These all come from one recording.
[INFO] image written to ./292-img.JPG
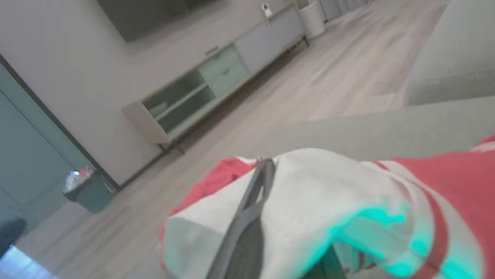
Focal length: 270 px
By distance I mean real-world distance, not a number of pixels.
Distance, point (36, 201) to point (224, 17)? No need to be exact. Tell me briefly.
Around 8 ft, point to point.
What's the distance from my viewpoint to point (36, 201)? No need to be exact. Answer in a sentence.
The camera is 8 ft from point (36, 201).
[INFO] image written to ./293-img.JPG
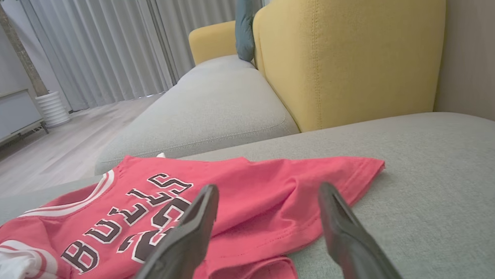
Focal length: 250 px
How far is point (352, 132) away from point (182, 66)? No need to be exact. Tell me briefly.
About 12 ft.
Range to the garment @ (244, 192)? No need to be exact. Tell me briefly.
Close to 1 ft.
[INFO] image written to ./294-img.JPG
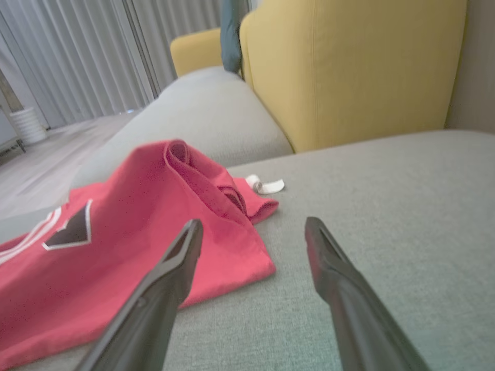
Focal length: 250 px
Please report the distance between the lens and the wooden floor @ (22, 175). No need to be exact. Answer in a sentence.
The wooden floor @ (22, 175) sits about 6 ft away.
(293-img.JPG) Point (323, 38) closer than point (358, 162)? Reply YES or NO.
NO
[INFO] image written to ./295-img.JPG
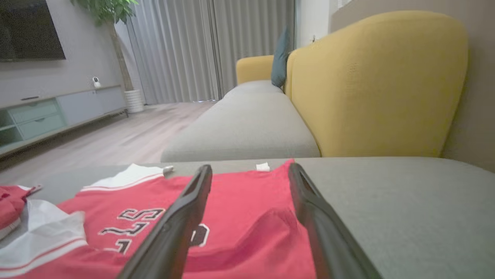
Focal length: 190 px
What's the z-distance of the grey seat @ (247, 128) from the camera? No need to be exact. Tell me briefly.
2 ft or so.
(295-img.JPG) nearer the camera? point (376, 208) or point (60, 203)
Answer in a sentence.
Point (376, 208) is closer to the camera.
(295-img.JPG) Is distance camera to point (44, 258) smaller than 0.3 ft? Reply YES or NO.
NO
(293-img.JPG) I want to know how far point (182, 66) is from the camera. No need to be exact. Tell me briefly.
Close to 12 ft.
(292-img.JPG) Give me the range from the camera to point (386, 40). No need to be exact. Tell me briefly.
Roughly 6 ft from the viewpoint.
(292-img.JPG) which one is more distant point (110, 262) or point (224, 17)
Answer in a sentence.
It would be point (224, 17).
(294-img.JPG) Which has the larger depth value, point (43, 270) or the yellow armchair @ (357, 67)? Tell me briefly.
The yellow armchair @ (357, 67), I'd say.
